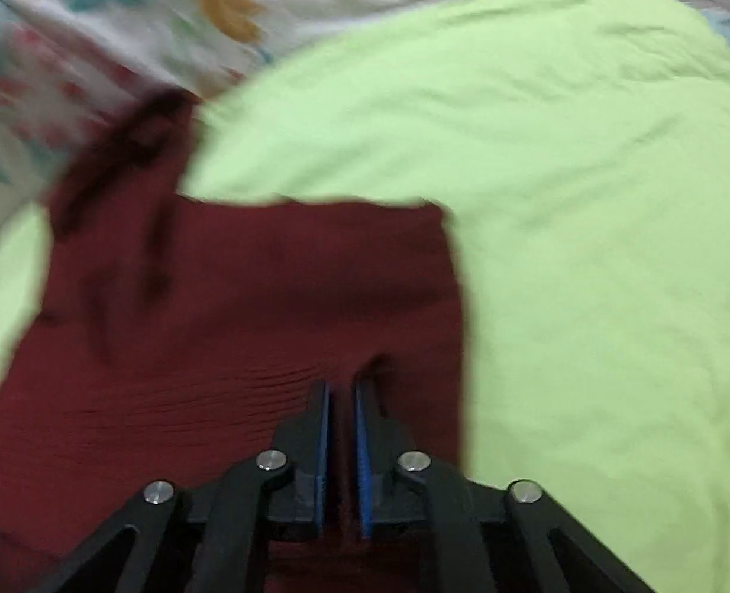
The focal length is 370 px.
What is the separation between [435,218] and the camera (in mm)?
163

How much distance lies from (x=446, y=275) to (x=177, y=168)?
247 millimetres

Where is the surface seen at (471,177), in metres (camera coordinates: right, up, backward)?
(0.058, 0.064, -0.185)

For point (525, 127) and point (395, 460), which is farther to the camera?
point (525, 127)

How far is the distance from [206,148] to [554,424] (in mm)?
330

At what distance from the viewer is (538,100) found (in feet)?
0.676

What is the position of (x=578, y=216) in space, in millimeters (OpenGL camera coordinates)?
(107, 40, -157)

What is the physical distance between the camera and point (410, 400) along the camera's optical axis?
0.130 meters

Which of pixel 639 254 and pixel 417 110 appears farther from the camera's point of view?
pixel 417 110

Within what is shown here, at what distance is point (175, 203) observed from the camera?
0.789 feet

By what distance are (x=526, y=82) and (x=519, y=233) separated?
146mm

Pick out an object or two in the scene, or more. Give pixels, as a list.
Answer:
- sweater [254, 323]

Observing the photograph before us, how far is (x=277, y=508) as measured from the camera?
0.068 m

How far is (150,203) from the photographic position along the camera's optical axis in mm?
243

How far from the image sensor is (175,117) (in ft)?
0.954

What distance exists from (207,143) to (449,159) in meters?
0.224

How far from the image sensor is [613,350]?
0.124m

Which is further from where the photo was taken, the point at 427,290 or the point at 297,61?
the point at 297,61
